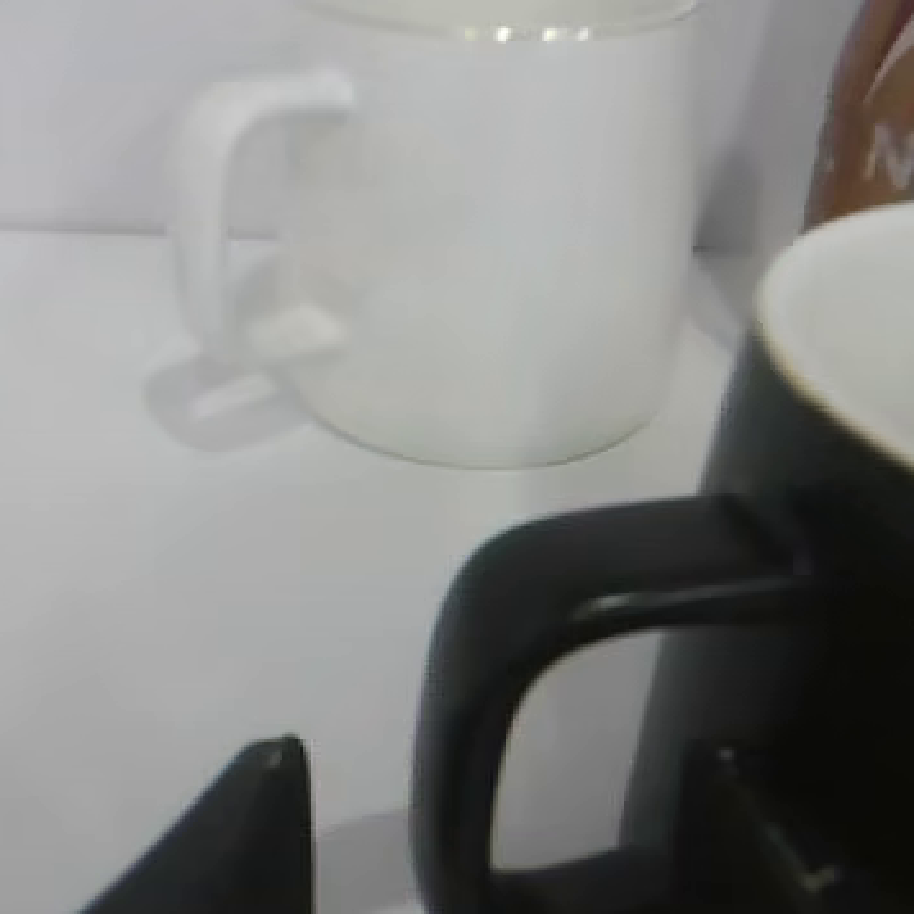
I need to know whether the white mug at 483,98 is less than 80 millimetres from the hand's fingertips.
Nope.
